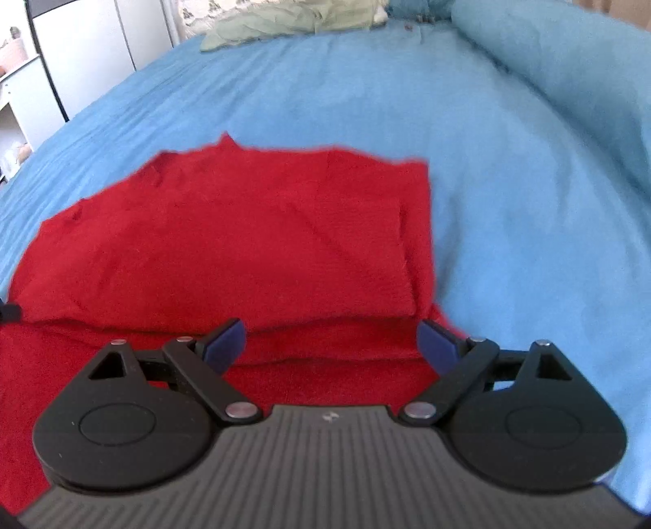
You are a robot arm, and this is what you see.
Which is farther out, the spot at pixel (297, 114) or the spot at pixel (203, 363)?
The spot at pixel (297, 114)
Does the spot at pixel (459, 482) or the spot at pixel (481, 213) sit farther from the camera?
The spot at pixel (481, 213)
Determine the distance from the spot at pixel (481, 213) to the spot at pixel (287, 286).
Approximately 15.4 centimetres
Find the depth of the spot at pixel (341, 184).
Approximately 23.9 centimetres
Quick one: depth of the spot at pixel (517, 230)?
Approximately 19.3 centimetres
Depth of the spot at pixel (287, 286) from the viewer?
Approximately 17.9 centimetres
